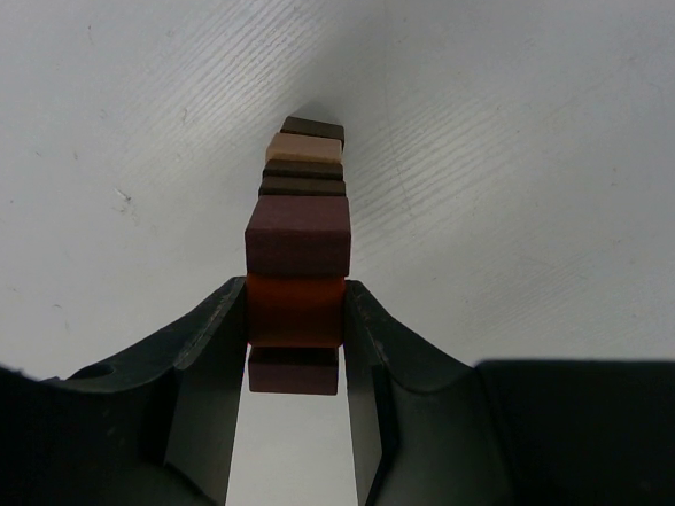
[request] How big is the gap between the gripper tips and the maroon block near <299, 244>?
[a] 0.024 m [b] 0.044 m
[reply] [a] 0.024 m
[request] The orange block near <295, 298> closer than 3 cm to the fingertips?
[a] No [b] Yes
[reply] [b] Yes
